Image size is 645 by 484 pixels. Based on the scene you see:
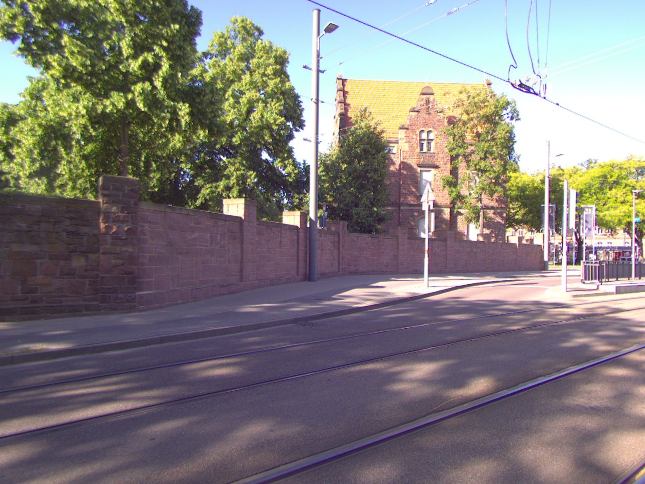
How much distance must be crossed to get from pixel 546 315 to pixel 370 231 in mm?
16573

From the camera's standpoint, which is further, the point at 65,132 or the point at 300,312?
the point at 65,132

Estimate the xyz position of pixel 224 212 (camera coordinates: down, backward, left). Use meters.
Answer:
(-0.81, -12.16, 2.80)

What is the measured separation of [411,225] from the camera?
1717 inches

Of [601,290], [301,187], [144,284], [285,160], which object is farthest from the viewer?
[301,187]

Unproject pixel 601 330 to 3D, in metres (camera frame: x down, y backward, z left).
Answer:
(1.64, -8.24, -5.39)

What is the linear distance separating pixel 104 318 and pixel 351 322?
189 inches

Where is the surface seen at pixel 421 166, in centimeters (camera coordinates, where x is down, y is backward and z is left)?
(-739, -4379, -1009)

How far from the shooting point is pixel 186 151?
38078mm

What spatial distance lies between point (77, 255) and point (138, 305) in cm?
155

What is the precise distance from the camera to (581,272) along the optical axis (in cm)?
1870

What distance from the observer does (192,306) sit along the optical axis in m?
9.65

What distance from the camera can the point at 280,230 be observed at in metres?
15.5

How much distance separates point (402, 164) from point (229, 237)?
33.8 metres

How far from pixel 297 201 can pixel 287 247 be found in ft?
61.2

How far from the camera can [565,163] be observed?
5889cm

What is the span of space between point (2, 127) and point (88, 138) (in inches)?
116

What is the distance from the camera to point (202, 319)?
818 centimetres

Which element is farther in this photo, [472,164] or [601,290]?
[472,164]

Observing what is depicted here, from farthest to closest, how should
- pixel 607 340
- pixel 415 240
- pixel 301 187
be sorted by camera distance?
pixel 301 187 > pixel 415 240 > pixel 607 340

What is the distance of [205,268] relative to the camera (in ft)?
37.1

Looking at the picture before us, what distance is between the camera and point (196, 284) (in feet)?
35.5

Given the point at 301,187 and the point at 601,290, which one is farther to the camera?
the point at 301,187
